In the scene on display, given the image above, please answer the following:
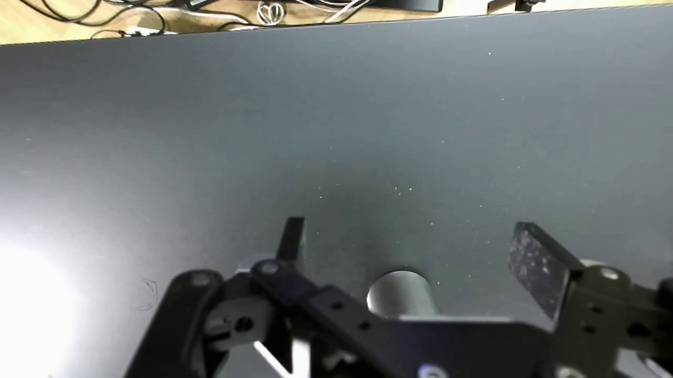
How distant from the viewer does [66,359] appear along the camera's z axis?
0.598 meters

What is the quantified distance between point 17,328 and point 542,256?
731 millimetres

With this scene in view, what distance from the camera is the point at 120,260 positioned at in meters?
0.546

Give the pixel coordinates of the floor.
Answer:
[23, 28]

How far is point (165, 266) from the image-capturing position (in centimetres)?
55.1

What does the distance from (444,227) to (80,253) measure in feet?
1.675

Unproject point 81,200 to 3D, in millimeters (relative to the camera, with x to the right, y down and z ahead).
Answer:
(-345, 13, 518)

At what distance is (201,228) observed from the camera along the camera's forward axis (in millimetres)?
533

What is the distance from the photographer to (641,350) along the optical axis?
0.116 metres

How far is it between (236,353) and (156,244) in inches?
8.30

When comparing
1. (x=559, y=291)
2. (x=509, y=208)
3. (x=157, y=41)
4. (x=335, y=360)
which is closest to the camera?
(x=335, y=360)

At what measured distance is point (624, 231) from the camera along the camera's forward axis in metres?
0.544

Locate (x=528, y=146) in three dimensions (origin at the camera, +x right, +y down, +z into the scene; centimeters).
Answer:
(24.8, -5.8, 50.4)

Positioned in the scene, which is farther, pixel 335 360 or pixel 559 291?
pixel 559 291

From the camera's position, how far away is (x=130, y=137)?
49.3cm

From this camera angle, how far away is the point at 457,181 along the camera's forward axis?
1.697 feet

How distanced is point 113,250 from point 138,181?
4.43 inches

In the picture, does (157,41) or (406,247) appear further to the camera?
(406,247)
